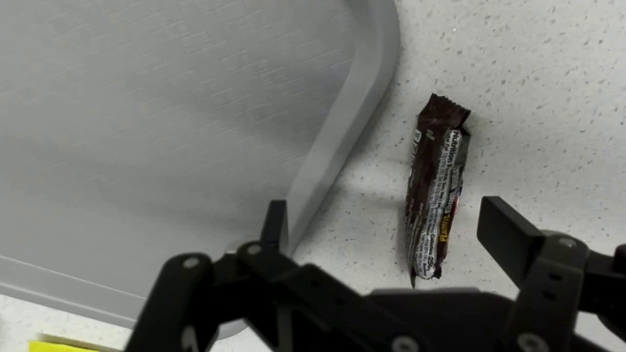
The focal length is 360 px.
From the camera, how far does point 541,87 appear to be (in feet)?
0.718

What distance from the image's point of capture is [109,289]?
283 millimetres

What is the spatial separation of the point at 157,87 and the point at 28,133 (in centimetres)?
9.0

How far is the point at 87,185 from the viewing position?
0.787 ft

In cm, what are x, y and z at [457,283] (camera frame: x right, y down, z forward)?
(11.6, 9.2, 29.3)

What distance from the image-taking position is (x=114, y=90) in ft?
0.693

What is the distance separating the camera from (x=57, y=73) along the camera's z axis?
0.206 metres

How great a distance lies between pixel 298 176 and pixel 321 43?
0.283ft

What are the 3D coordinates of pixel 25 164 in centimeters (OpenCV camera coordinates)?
(-18.9, -0.5, 23.2)

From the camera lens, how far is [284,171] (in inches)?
9.39

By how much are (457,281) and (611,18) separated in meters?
0.205

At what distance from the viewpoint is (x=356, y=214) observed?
260 millimetres

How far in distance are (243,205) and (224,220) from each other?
0.019 m

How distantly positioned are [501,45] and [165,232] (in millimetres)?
252

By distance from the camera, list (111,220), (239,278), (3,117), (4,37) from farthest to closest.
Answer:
(111,220)
(3,117)
(4,37)
(239,278)

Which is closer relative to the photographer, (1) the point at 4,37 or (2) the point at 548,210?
(1) the point at 4,37

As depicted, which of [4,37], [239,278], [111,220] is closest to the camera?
[239,278]

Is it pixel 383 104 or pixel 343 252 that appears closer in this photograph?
pixel 383 104

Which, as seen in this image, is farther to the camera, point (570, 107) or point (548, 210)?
point (548, 210)

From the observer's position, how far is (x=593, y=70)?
0.215 metres

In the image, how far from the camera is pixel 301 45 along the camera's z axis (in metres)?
0.203

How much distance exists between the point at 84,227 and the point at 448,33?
27.4 cm

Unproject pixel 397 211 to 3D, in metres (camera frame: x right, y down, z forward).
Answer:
(0.059, 0.029, 0.259)
